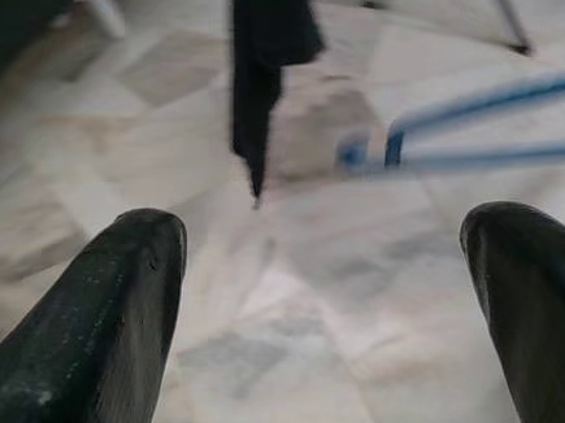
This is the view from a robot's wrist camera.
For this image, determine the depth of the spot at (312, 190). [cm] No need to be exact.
104 cm
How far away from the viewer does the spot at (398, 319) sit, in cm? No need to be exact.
88 cm
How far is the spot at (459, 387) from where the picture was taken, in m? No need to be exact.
0.81 m
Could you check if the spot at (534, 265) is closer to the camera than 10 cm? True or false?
True
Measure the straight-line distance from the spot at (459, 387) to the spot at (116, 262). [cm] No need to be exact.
84 cm
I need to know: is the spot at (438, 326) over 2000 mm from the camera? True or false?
False
